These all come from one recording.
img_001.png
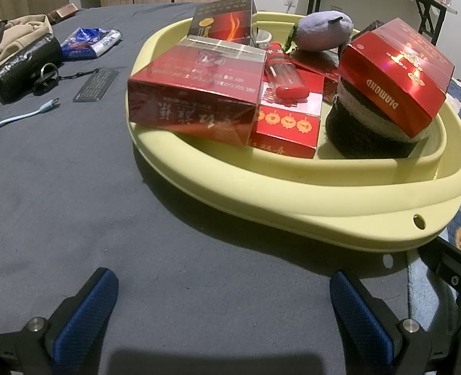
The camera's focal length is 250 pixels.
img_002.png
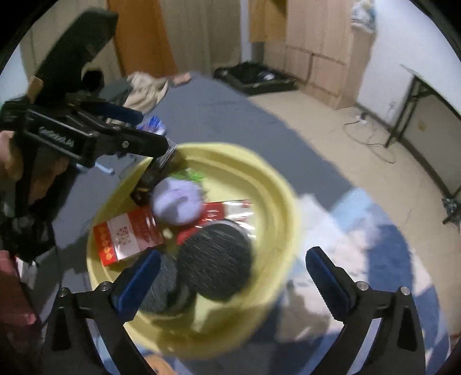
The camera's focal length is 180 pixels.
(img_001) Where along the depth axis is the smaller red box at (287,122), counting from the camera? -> Somewhere near 13.0 centimetres.
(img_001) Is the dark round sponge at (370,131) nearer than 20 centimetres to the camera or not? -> yes
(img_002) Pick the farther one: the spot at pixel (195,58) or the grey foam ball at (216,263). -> The spot at pixel (195,58) is the farther one.
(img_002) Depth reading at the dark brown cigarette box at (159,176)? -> It's 22.7 centimetres away.
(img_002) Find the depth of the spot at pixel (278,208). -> Approximately 21.2 centimetres.
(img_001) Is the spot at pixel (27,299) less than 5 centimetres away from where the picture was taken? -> no
